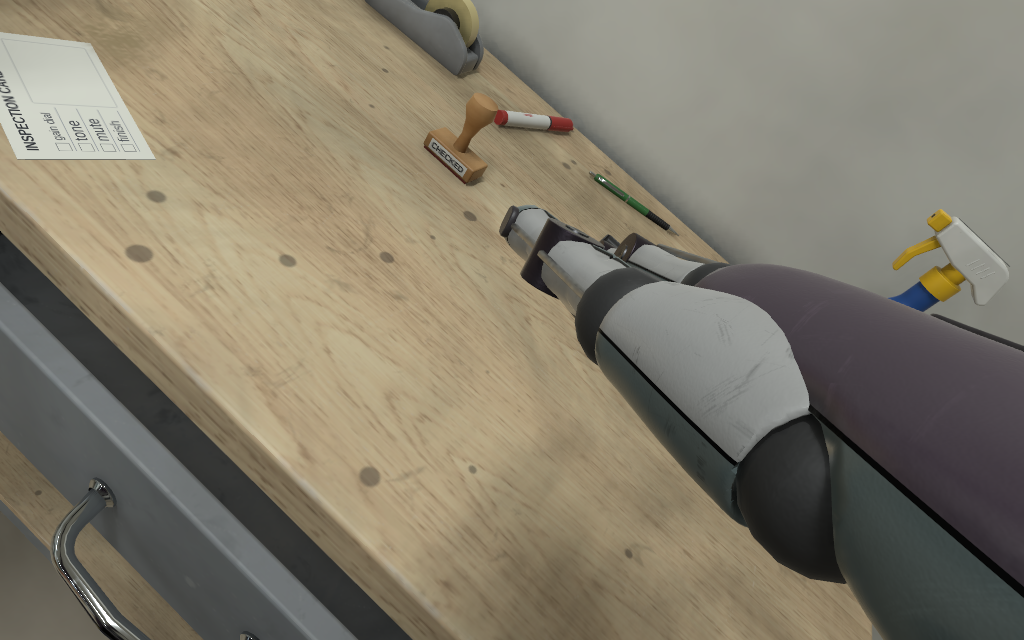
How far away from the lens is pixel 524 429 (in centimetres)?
43.1

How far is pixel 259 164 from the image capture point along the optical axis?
18.18 inches

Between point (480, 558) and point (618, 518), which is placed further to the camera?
point (618, 518)

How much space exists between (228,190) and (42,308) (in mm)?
183

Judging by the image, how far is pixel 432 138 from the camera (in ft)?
1.934

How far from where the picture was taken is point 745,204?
0.798 meters

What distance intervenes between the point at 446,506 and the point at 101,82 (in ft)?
1.252

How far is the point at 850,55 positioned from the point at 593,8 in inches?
12.27

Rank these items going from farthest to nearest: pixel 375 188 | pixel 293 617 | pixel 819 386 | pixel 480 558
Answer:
pixel 375 188 → pixel 480 558 → pixel 293 617 → pixel 819 386

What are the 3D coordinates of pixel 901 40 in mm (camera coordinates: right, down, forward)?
(420, -301, 655)

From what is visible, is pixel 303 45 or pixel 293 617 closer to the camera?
pixel 293 617

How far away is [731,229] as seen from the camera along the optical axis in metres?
0.820

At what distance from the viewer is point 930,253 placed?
0.725 metres

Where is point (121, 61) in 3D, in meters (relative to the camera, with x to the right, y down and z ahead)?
(-0.292, -0.193, 0.454)

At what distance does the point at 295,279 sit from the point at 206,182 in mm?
96

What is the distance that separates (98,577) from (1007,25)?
1229 mm

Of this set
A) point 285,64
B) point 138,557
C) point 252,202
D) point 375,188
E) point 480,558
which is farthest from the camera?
point 285,64

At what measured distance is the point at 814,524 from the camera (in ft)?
0.243

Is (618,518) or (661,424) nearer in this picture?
(661,424)

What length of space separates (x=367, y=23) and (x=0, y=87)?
414mm

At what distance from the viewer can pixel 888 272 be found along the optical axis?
75.4 centimetres

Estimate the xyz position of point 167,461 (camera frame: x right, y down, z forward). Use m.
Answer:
(-0.190, 0.078, 0.335)

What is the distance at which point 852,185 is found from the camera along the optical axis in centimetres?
73.3
